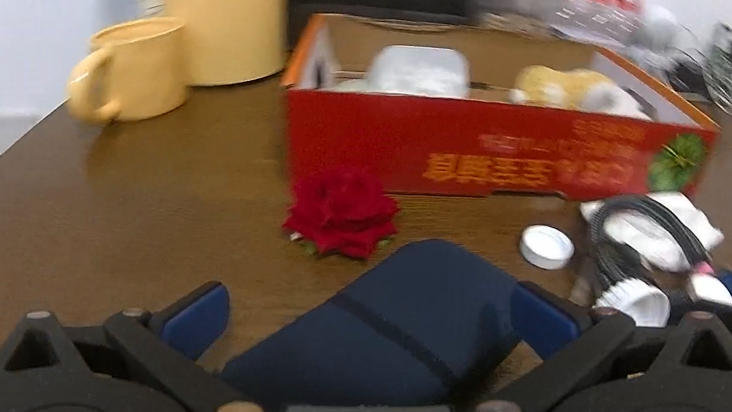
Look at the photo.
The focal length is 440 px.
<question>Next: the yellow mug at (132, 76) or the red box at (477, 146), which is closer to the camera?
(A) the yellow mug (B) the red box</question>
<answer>B</answer>
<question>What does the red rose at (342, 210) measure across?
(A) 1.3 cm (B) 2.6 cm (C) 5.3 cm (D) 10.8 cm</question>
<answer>C</answer>
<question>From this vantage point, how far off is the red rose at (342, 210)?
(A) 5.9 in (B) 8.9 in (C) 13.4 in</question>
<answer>B</answer>
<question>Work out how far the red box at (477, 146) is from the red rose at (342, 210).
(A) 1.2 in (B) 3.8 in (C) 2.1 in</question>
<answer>B</answer>
